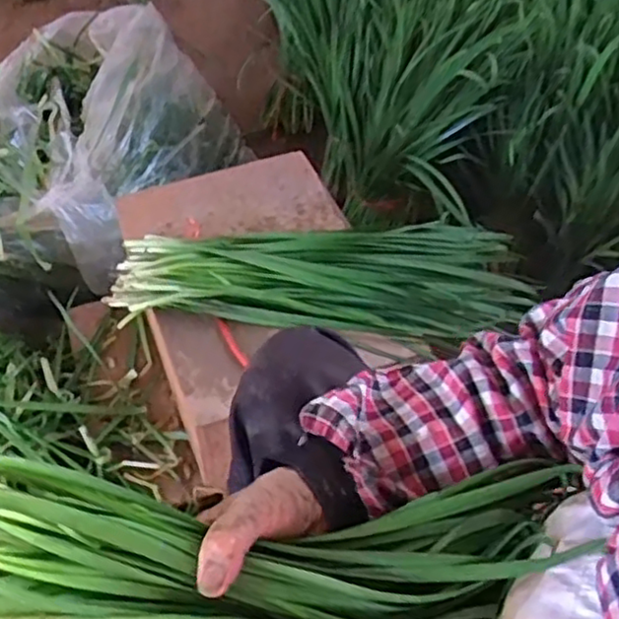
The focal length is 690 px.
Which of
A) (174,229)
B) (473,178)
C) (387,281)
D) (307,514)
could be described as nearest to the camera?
(307,514)

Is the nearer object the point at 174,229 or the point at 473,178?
the point at 174,229

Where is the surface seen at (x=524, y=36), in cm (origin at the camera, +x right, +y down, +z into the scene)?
(26.3, -33.4, 88.7)

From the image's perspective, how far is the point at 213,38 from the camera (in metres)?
1.502

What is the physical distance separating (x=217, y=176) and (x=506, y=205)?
465mm

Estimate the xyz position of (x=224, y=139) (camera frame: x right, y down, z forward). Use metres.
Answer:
(-0.147, -0.290, 1.190)

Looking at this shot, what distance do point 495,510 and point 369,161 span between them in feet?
2.520

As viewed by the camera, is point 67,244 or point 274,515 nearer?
point 274,515

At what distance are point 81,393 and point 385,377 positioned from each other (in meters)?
0.466

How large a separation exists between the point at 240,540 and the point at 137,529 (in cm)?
5.4

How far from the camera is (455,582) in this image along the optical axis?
13.81 inches

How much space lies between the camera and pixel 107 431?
0.788m

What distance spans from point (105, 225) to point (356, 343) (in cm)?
39.4

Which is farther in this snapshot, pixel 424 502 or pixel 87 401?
pixel 87 401

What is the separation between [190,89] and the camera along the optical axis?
46.42 inches

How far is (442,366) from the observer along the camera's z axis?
45.6cm

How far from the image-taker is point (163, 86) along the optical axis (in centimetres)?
110.2

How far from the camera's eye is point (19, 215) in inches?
34.96

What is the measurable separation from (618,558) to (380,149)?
2.704 ft

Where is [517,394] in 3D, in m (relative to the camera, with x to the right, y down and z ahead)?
(0.126, 0.052, 0.427)

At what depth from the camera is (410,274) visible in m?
0.781

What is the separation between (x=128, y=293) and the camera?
743 millimetres

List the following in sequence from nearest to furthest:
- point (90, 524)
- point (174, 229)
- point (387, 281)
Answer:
point (90, 524) < point (387, 281) < point (174, 229)
